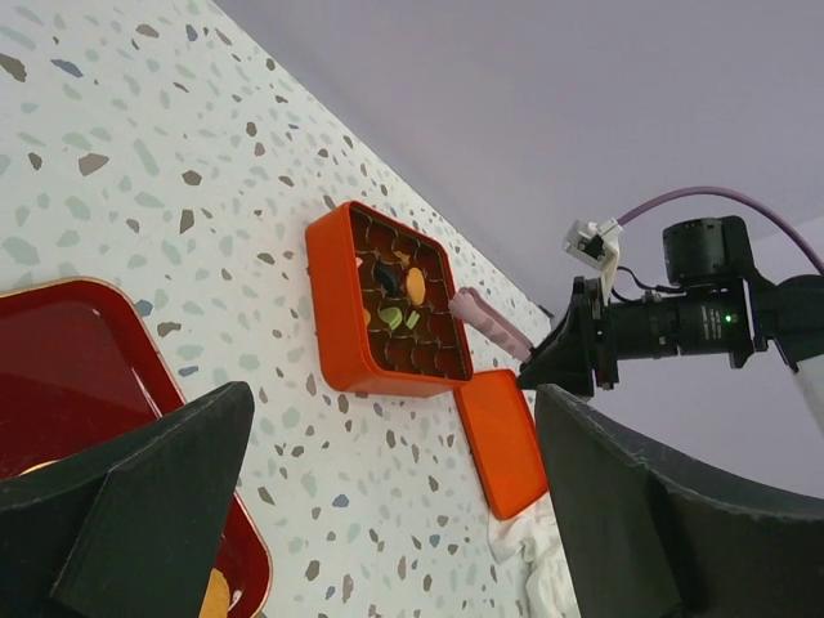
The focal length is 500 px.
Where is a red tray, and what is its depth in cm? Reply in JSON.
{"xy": [84, 372], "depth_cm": 30.3}
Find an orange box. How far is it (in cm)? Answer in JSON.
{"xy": [419, 361], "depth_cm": 53.4}
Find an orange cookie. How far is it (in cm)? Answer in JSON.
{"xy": [219, 595], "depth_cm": 30.9}
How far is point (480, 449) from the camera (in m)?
0.636
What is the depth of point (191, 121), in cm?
44.6
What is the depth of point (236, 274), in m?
0.427
